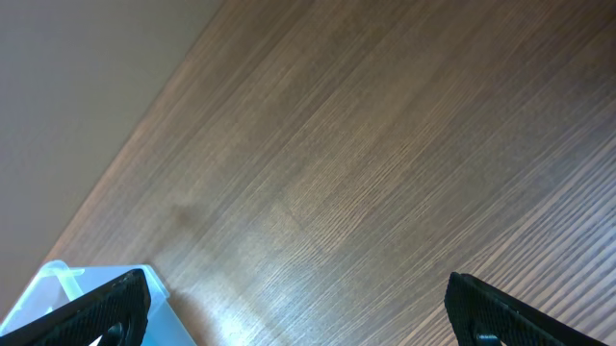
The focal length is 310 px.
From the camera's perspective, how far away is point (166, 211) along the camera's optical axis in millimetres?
478

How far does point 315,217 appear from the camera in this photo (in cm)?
39.2

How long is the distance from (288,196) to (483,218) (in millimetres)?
226

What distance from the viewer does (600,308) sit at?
11.17 inches

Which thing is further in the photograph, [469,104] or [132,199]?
[132,199]

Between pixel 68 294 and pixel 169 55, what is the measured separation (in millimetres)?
356

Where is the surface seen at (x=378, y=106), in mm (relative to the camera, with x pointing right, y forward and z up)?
(90, 381, 80)

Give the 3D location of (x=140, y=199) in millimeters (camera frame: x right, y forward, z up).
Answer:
(-266, 501, -45)

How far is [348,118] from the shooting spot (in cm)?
39.2

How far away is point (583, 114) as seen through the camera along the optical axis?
0.307 m

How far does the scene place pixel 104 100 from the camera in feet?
1.530

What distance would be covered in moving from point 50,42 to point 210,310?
1.295 feet

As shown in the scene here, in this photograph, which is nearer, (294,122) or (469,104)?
(469,104)

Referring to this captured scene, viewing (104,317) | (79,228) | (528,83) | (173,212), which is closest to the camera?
(104,317)

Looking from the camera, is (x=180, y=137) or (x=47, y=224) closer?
(x=180, y=137)

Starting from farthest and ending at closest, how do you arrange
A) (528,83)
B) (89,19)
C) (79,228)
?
(79,228), (89,19), (528,83)

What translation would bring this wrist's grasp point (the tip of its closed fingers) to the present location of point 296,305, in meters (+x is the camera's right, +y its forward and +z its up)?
(-0.010, 0.291, -0.130)

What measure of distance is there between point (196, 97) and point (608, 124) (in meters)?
0.503

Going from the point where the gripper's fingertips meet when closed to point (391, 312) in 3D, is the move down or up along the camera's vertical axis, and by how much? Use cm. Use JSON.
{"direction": "down", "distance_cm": 12.2}

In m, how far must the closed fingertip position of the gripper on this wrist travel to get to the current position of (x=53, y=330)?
0.060

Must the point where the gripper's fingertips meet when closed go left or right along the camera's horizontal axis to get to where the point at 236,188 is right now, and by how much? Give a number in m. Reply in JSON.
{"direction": "left", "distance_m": 0.096}

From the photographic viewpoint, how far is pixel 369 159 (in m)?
0.377

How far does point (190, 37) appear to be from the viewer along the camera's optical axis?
494 mm

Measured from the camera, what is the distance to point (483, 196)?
0.328m

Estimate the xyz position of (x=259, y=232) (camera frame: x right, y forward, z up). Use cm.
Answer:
(-6.1, 41.6, -8.0)

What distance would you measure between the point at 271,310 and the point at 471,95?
1.149ft

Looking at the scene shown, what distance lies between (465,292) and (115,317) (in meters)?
0.092
